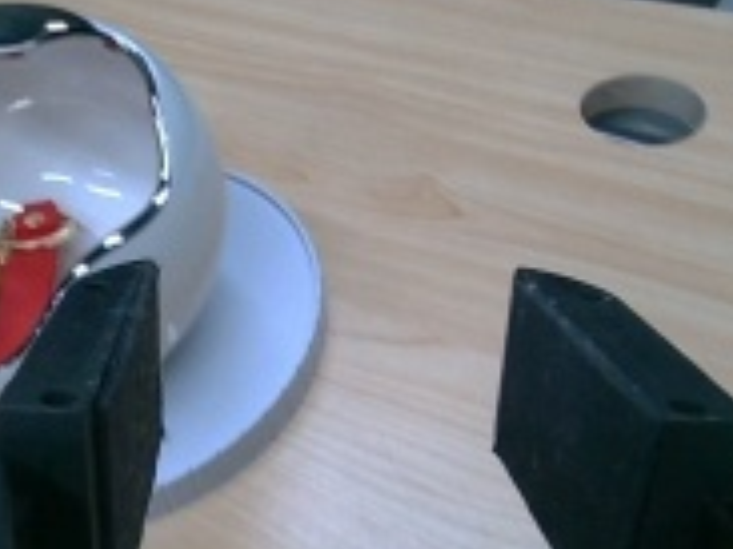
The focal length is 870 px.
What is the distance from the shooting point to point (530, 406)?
100 millimetres

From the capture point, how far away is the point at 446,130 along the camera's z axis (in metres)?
0.383

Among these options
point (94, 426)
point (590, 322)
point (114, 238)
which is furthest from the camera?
point (114, 238)

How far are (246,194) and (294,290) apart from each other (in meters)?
0.058

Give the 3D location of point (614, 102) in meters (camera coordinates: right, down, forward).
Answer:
(0.109, -0.077, 0.407)

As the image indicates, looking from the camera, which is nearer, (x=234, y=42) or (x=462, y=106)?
(x=462, y=106)

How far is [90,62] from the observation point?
0.875 ft

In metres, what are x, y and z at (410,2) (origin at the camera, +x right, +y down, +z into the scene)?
(0.021, -0.140, 0.459)

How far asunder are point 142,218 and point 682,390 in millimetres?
170

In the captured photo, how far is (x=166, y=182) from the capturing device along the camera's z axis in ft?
0.752

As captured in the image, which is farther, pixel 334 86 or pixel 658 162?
pixel 334 86

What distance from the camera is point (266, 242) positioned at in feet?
1.067

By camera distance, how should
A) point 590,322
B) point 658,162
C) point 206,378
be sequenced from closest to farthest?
point 590,322 → point 206,378 → point 658,162

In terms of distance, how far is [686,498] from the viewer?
0.077 meters

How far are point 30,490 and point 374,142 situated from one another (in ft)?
1.053

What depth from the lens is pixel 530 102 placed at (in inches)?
15.49

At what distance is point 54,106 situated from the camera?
29.6 cm

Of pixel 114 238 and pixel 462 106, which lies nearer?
pixel 114 238

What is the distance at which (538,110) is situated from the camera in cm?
38.9

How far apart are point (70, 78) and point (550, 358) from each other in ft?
0.764

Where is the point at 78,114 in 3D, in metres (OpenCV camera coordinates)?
(-0.100, -0.056, 0.294)

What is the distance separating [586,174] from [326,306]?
4.73 inches
